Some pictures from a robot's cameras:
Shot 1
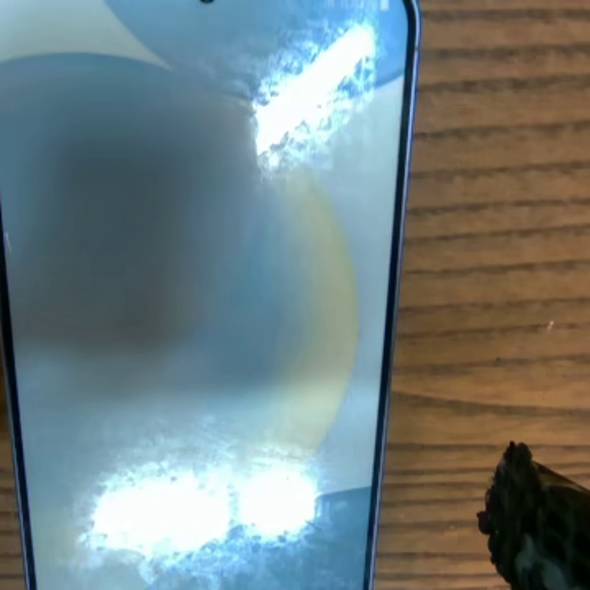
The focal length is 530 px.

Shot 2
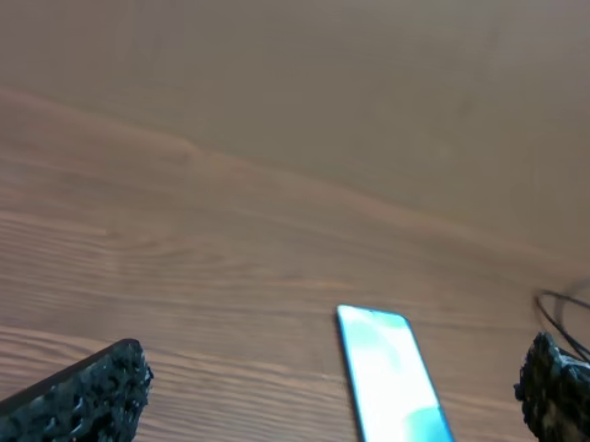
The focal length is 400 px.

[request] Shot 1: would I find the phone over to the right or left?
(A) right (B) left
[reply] (B)
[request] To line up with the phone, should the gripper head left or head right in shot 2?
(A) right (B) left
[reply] (A)
